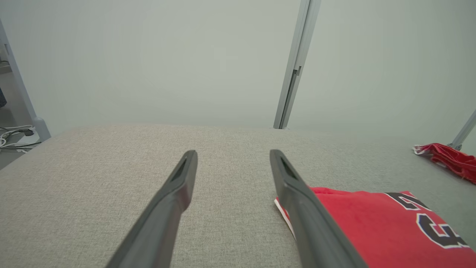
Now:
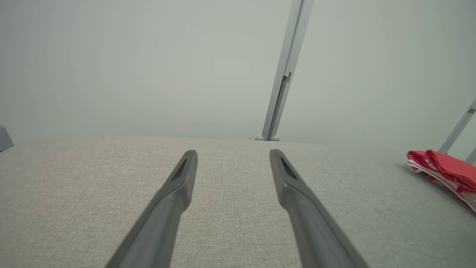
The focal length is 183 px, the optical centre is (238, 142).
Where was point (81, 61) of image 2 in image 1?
[111, 60]
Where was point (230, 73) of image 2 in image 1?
[243, 68]
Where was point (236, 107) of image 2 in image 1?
[249, 99]
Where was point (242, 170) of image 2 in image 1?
[255, 148]
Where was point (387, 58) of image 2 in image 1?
[395, 51]
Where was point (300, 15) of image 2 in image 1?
[309, 12]
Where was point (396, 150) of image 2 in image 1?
[401, 138]
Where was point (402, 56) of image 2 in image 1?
[410, 48]
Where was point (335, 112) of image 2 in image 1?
[344, 104]
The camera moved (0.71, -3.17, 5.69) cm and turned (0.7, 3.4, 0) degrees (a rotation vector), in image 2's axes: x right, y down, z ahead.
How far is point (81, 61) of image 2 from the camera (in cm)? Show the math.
In image 1: (111, 60)
Lens distortion: too large to triangulate
Depth by eye ≈ 54.5 cm
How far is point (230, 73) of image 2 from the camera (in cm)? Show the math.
In image 1: (243, 68)
Lens distortion: small
Corrected for the turn = (243, 68) rotated by (-0.7, -3.4, 0) degrees = (232, 71)
Shift in x = 232 - 230 = 2 px, too small to triangulate
Depth by eye ≈ 63.2 cm
